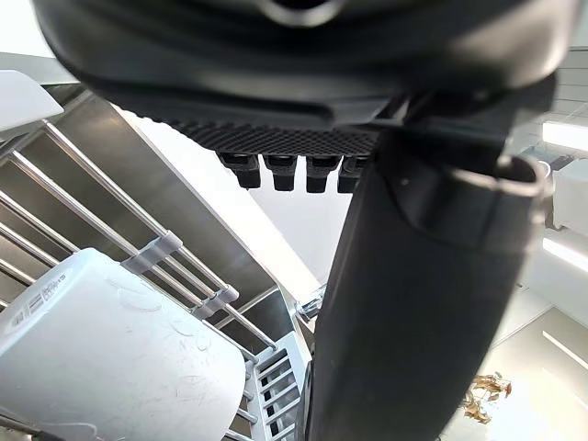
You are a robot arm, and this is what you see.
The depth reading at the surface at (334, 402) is 6.7 centimetres.
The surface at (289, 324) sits 42.0 centimetres from the camera.
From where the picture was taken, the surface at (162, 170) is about 33.7 centimetres away.
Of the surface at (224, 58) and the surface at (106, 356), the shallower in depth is the surface at (224, 58).
